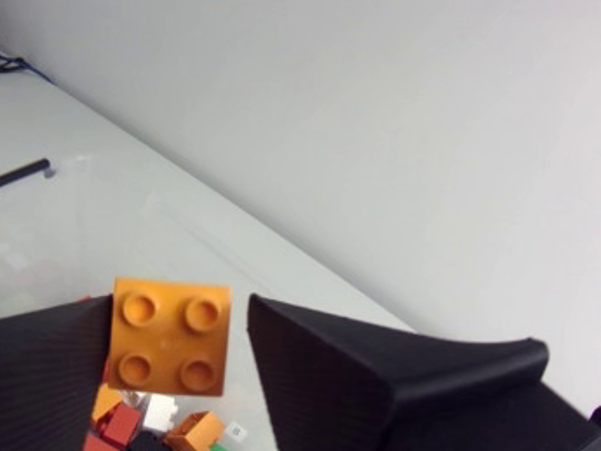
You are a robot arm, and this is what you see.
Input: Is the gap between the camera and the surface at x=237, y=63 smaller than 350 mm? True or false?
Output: false
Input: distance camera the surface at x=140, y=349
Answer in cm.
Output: 10.3 cm, roughly.
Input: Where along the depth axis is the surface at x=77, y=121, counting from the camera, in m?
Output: The camera is 0.578 m from the surface at x=77, y=121.
